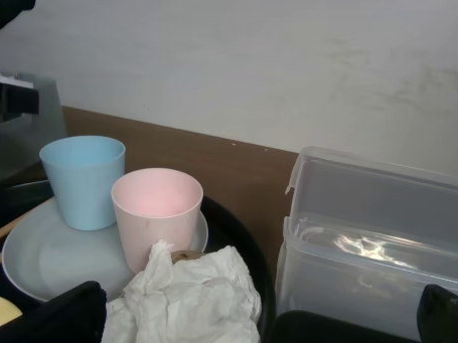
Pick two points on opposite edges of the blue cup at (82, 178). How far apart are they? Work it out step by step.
Real size ≈ 10.1 cm
Edges: (82, 136), (82, 229)
Size in the image = 229 − 136 = 93 px
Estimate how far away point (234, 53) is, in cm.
56.6
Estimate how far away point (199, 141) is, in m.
0.617
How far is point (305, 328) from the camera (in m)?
0.252
